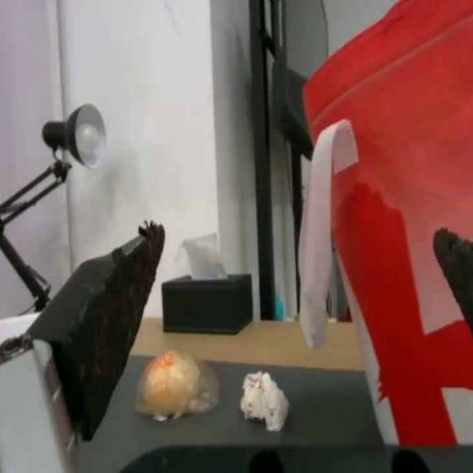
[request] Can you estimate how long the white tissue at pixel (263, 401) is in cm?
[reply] 6.2 cm
